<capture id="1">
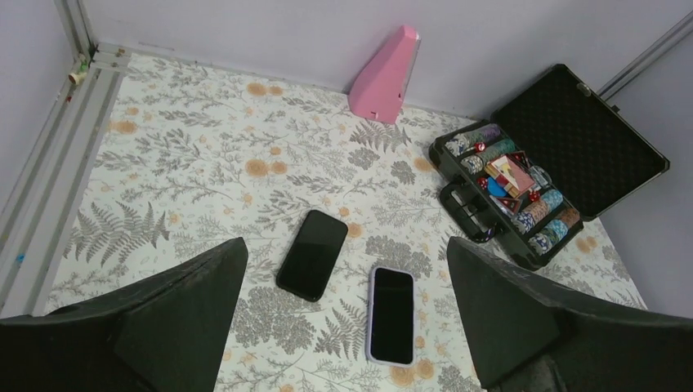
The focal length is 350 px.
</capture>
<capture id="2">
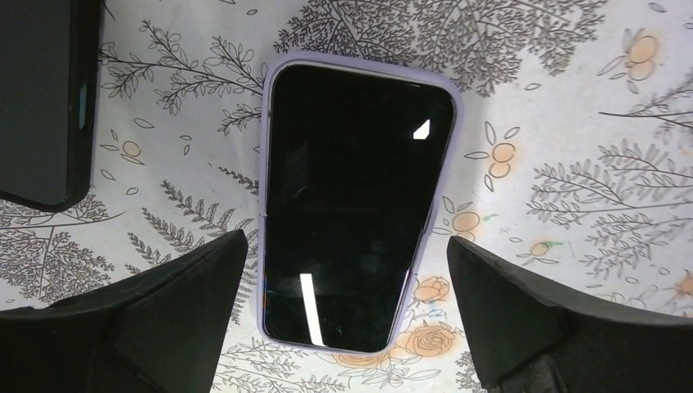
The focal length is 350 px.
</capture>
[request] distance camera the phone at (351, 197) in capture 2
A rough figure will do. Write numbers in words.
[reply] six inches
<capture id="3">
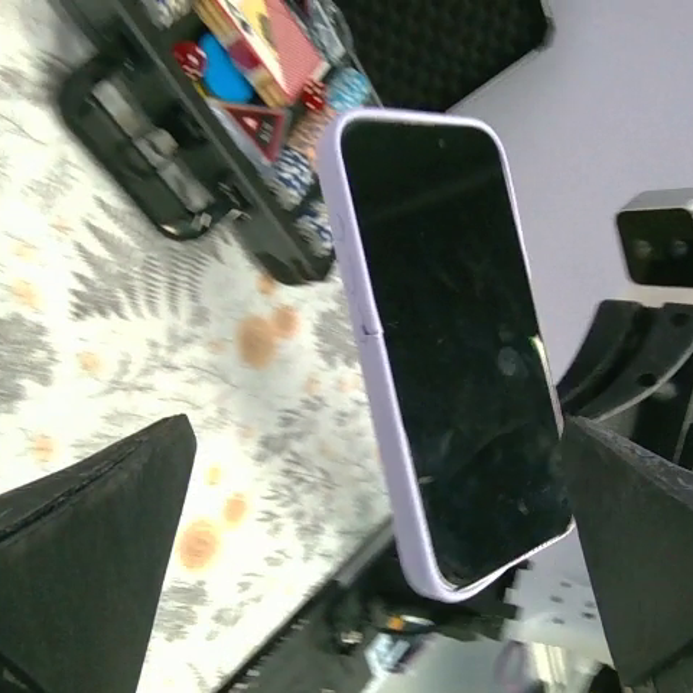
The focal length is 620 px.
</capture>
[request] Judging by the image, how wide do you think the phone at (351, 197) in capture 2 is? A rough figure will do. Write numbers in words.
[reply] three inches
